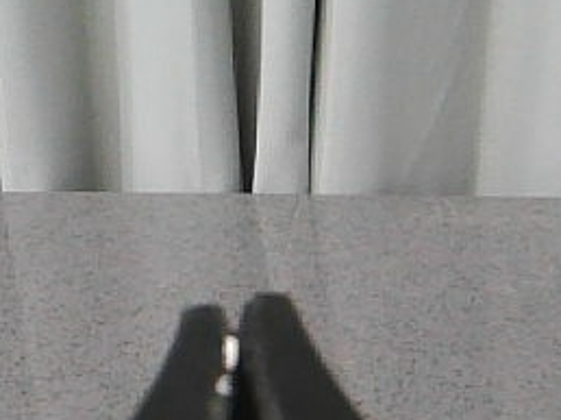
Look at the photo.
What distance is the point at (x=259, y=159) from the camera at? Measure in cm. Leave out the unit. 78.9
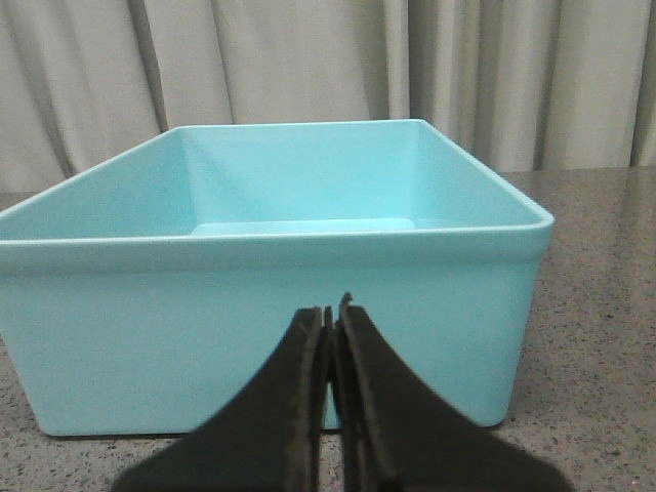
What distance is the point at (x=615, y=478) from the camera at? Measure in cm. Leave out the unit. 20.3
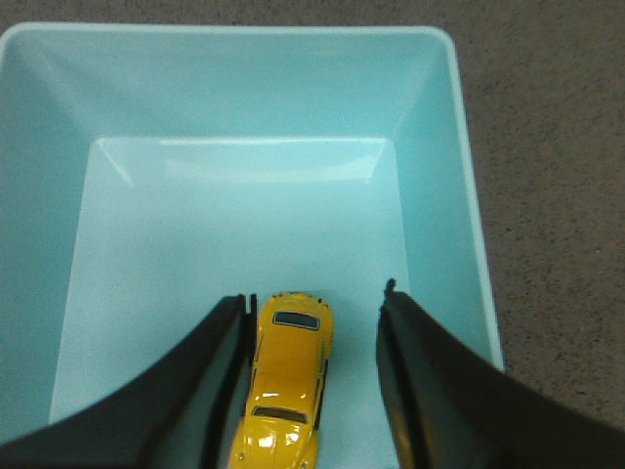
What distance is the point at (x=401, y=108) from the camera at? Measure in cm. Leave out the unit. 32.2
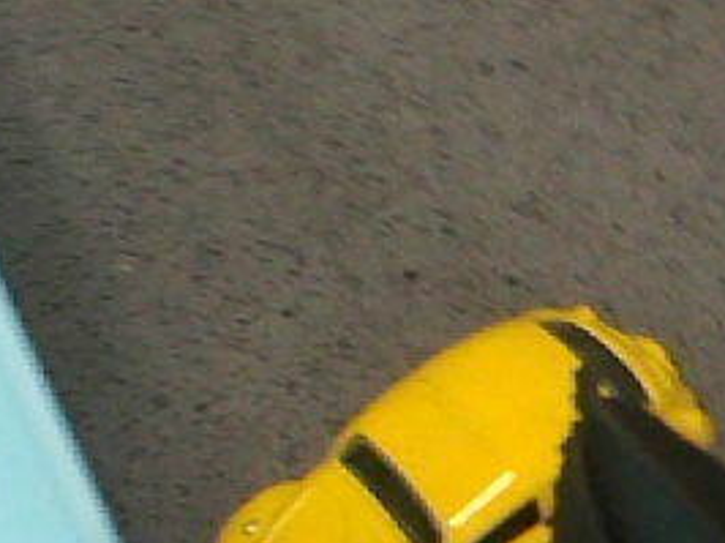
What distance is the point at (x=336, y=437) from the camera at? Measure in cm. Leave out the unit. 29.6
